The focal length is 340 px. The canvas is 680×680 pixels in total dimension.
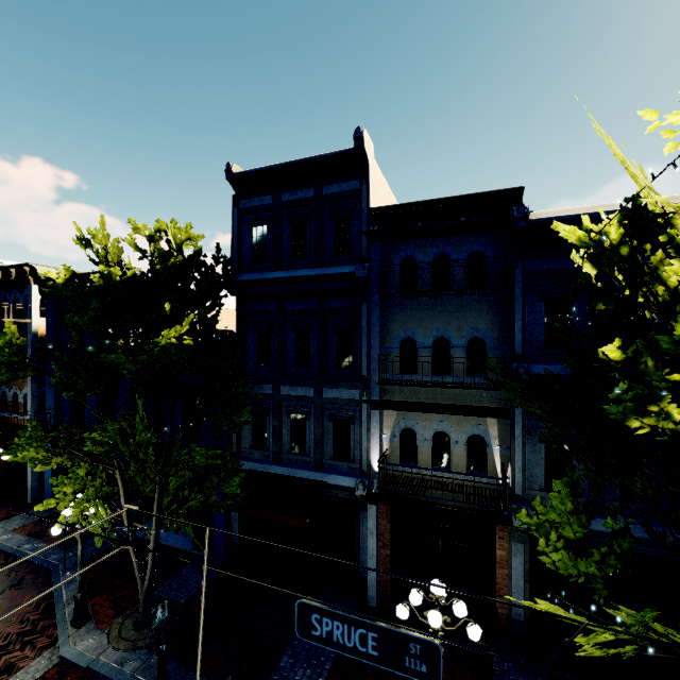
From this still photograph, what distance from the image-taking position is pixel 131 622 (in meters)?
9.76

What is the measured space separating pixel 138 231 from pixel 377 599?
12.3m

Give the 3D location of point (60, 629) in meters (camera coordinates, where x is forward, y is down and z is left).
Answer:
(9.51, 8.10, 7.83)

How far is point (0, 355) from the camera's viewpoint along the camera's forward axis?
7.20 m

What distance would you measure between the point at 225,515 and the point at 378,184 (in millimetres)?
13246

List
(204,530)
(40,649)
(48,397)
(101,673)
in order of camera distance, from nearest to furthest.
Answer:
(101,673), (40,649), (204,530), (48,397)

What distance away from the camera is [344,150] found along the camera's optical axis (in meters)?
10.7

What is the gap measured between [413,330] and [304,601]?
768cm

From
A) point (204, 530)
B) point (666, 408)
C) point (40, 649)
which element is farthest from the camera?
point (204, 530)

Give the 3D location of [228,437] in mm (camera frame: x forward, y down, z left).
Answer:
(12445, 3559, 4064)

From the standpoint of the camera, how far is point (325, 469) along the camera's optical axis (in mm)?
11477

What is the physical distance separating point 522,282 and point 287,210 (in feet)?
26.0

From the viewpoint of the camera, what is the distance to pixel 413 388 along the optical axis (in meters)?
10.5

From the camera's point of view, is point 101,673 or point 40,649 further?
point 40,649

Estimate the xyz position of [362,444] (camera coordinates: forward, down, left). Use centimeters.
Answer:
(1082, 333, -73)

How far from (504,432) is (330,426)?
17.2ft

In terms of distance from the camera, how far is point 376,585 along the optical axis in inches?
409

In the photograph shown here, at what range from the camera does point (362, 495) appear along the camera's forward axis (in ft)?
33.9

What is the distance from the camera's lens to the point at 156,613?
778 centimetres

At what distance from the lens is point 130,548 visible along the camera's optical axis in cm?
973

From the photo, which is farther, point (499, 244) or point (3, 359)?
point (499, 244)

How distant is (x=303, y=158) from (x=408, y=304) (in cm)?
597

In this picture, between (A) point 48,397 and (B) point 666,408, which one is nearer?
(B) point 666,408
